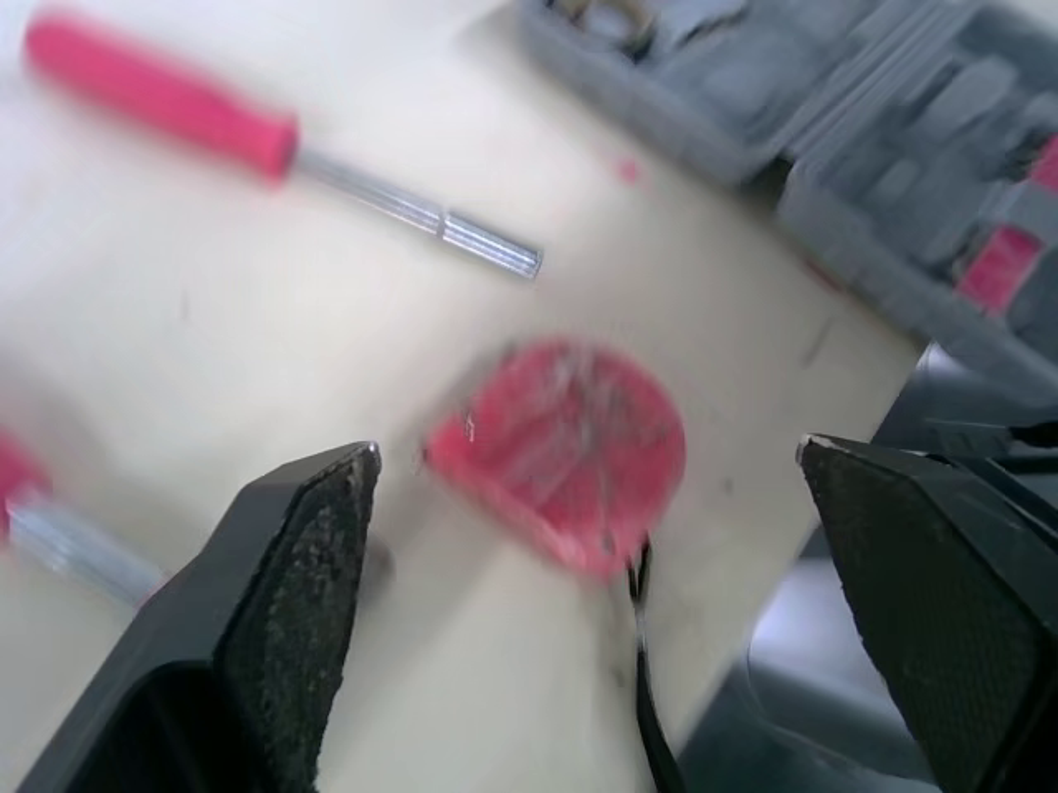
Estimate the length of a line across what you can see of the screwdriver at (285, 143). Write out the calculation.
Actual size ≈ 1.9 cm
Edges: (271, 176), (295, 121)
Size in pixels = √((295 − 271)² + (176 − 121)²) = 60 px
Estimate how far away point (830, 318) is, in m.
0.206
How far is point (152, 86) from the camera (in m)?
0.186
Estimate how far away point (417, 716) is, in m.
0.136
